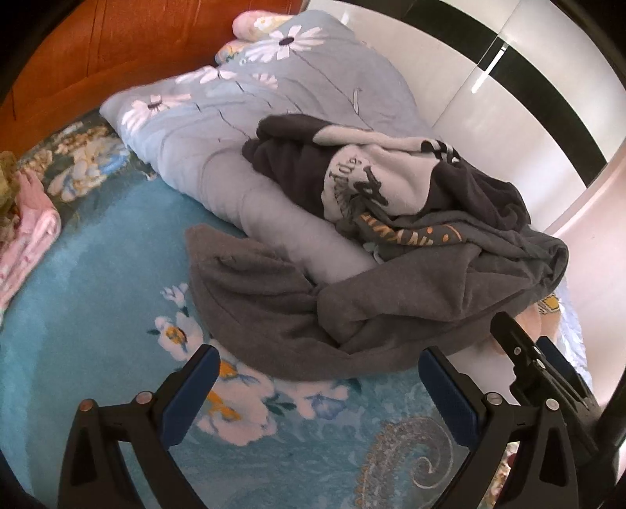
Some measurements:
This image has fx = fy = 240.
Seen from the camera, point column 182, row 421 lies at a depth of 66 millimeters.
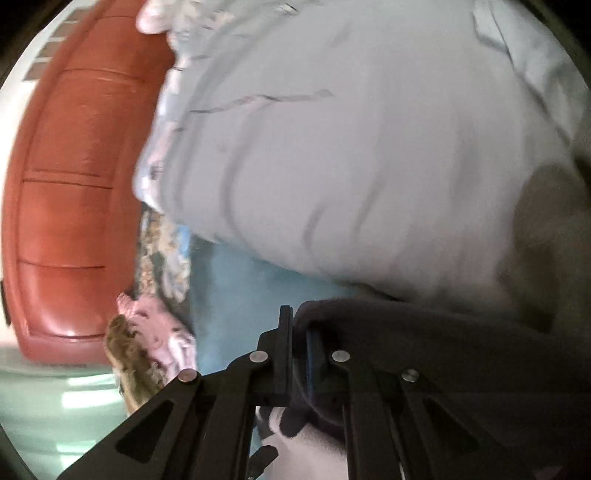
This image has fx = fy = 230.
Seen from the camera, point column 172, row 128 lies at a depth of 251 millimeters.
